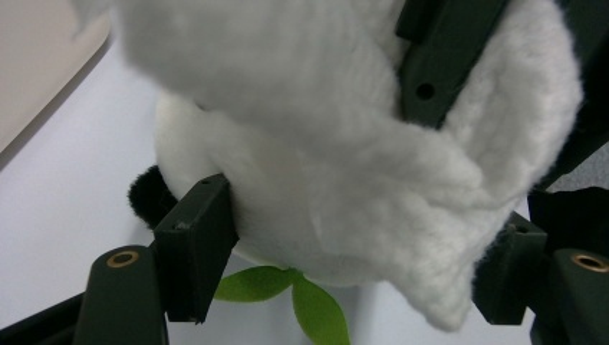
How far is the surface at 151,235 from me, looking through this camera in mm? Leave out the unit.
161

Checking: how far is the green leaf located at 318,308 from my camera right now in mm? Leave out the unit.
105

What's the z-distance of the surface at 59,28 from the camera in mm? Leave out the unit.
174

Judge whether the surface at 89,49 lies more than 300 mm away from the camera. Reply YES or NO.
NO

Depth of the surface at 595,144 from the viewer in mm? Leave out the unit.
375

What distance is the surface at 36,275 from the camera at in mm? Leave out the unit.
148

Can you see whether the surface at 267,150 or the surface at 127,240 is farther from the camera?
surface at 127,240

